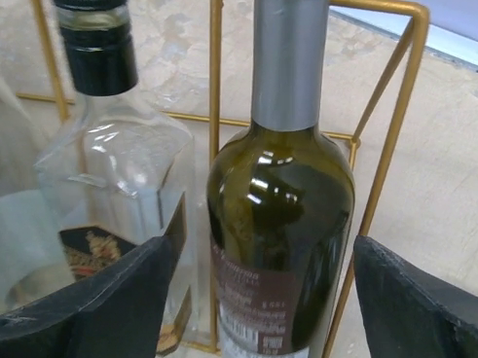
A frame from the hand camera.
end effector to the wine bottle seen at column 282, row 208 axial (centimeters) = 4
